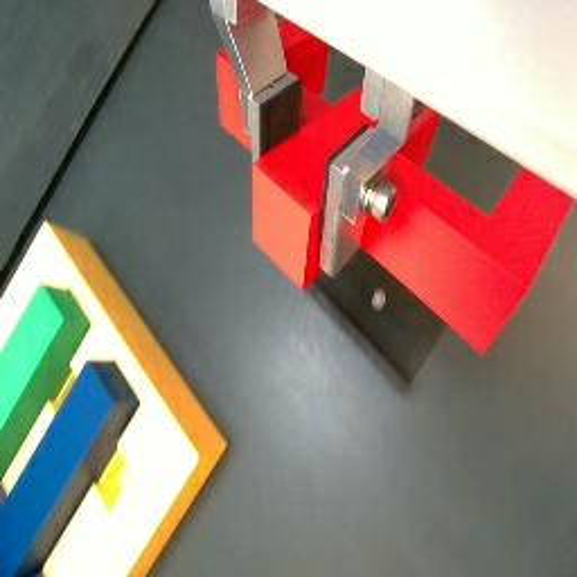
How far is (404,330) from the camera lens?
276 millimetres

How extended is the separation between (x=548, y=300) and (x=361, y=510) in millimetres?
183

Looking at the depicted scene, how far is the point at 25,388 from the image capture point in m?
0.284

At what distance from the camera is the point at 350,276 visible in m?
0.294

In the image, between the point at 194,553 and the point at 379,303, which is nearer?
the point at 379,303

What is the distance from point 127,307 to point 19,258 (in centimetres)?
18.0

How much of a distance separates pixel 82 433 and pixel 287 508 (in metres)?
0.166

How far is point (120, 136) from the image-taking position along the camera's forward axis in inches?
15.40

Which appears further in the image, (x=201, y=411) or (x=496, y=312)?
(x=201, y=411)

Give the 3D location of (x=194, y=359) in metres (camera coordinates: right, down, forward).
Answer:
(-0.082, 0.048, 0.333)

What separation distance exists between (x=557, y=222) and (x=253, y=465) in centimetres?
25.1

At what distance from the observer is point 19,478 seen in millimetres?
273

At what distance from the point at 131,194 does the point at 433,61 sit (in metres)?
0.368

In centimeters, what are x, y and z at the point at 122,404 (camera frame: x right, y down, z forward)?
(-12.0, 6.4, 26.5)

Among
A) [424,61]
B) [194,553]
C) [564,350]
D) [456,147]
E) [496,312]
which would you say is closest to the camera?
[424,61]

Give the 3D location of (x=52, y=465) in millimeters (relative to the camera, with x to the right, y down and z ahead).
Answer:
(-174, 99, 265)

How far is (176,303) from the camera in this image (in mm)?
345

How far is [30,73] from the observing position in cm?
36.8

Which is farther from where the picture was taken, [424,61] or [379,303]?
[379,303]

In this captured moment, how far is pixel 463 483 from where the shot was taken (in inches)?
10.16

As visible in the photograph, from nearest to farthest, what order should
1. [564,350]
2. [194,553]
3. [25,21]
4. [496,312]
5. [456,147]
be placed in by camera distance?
[496,312] < [564,350] < [456,147] < [194,553] < [25,21]

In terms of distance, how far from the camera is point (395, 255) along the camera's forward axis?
0.155 m

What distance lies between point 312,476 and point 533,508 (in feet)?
0.516
